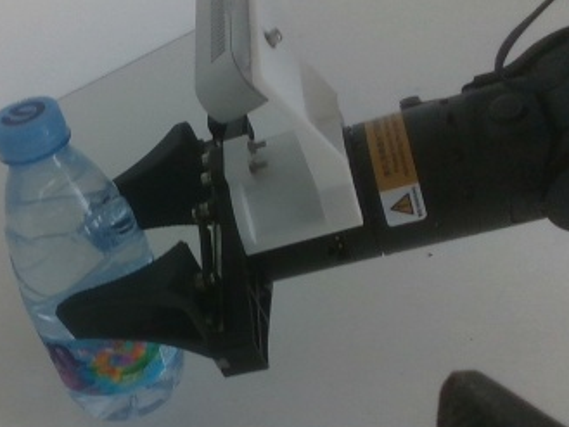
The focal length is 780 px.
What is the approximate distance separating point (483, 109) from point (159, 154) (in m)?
0.142

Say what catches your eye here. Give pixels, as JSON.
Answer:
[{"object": "upright water bottle", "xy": [75, 256]}]

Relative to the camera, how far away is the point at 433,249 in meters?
0.508

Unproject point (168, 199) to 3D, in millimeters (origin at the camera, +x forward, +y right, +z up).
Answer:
(365, -54, 7)

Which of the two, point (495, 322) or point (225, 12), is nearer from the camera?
point (225, 12)

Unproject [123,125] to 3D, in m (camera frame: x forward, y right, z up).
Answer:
(0.628, -0.130, 0.072)

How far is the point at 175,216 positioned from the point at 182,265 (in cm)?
6.7

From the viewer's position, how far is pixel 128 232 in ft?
1.104

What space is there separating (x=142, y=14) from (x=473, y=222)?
457mm

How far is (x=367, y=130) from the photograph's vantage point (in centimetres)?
31.7

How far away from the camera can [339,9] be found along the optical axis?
752 millimetres

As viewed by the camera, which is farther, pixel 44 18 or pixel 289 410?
pixel 44 18

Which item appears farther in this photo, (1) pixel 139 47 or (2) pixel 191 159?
(1) pixel 139 47

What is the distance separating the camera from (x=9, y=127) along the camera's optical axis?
29.9 centimetres

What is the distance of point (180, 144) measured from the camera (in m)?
0.353

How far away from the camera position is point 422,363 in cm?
44.1

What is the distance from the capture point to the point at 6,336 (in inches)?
18.33

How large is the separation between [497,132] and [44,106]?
0.574 feet
